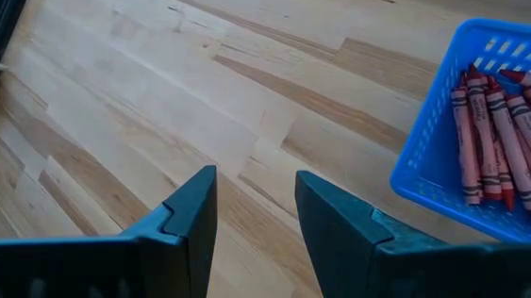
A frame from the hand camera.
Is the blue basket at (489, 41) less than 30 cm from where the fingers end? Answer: Yes
